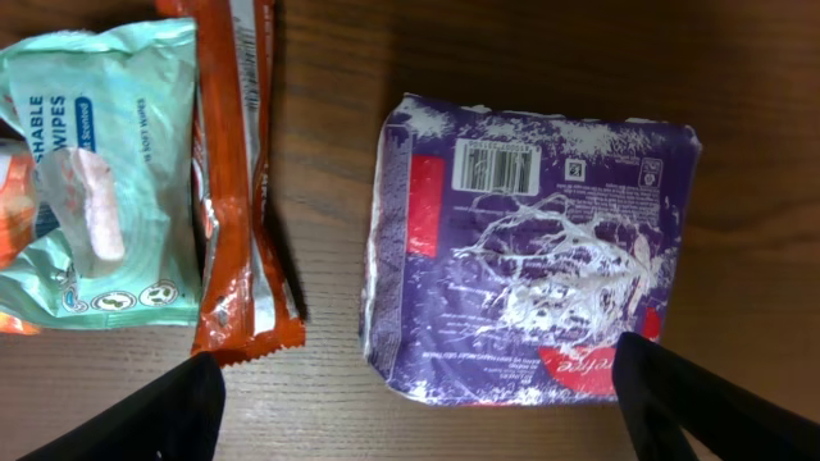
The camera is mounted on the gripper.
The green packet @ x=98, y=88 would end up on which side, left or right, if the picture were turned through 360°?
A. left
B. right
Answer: A
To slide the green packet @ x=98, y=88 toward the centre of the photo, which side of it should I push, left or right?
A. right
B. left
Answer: B
